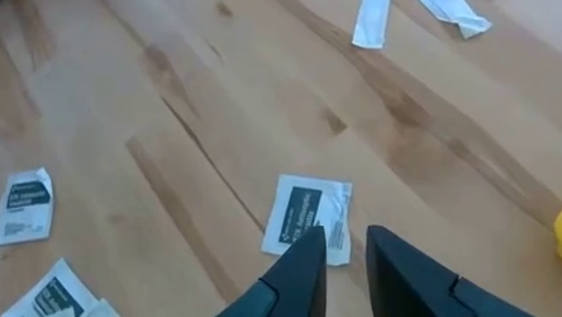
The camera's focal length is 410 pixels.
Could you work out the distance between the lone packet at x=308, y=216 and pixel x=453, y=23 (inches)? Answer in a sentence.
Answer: My estimate is 6.5 inches.
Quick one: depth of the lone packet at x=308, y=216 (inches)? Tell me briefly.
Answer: 10.1 inches, roughly.
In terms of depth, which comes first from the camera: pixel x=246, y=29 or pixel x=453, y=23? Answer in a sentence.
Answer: I'd say pixel x=453, y=23.
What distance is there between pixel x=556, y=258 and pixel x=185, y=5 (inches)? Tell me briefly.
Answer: Somewhere around 12.9 inches.
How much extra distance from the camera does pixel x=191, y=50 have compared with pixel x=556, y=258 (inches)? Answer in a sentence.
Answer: That's about 5.3 inches.
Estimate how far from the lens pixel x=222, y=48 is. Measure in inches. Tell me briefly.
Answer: 13.0 inches or so.
